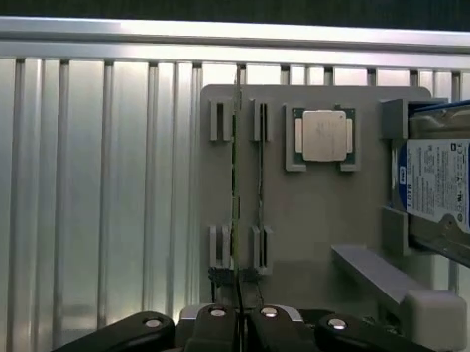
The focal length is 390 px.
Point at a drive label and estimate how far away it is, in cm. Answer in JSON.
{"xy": [439, 171], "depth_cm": 27.1}
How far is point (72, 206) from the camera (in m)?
0.346
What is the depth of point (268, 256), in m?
0.323
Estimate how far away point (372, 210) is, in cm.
34.6
